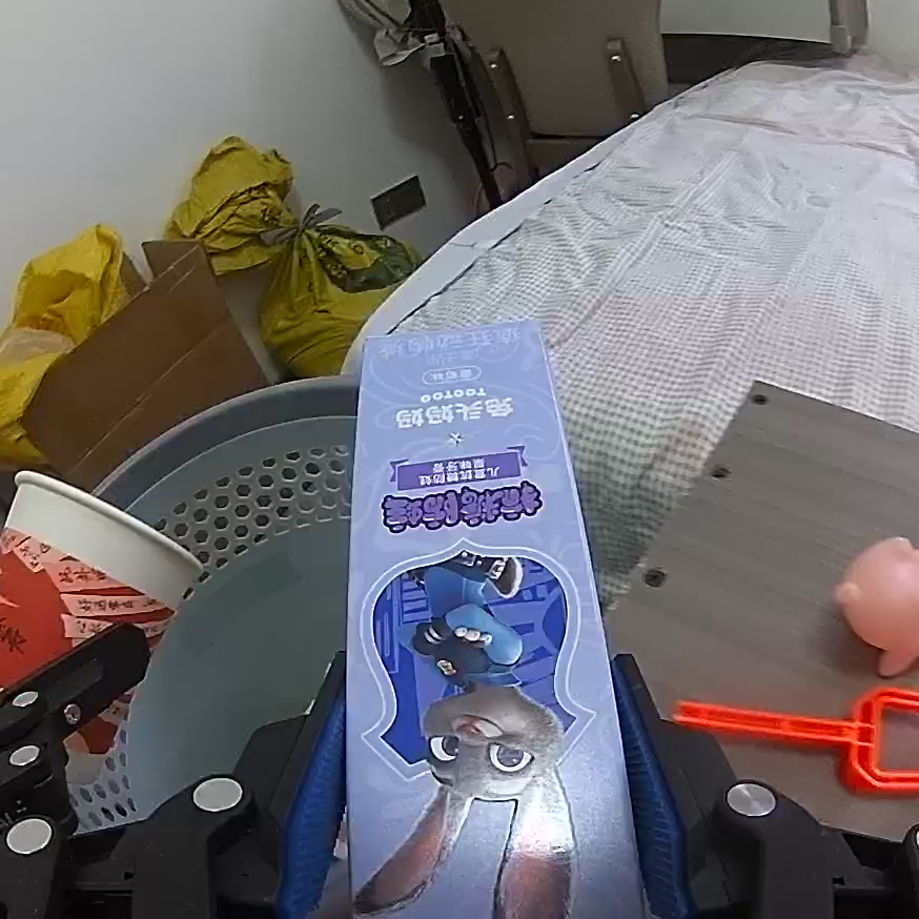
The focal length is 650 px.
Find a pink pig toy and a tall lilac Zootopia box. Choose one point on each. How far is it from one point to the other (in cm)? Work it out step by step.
Pink pig toy: at (897, 604), depth ≈ 15.9 cm
Tall lilac Zootopia box: at (493, 859), depth ≈ 8.5 cm
Difference across the image ≈ 12.1 cm
Depth difference = 15.9 − 8.5 = 7.4 cm
Straight-line distance = √(difference across the image² + depth difference²) = √(12.1² + 7.4²) = 14.2 cm
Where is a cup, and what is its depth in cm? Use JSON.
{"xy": [73, 570], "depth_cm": 15.4}
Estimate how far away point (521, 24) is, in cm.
95.0
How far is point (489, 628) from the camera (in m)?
0.106
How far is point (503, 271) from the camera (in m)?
0.573
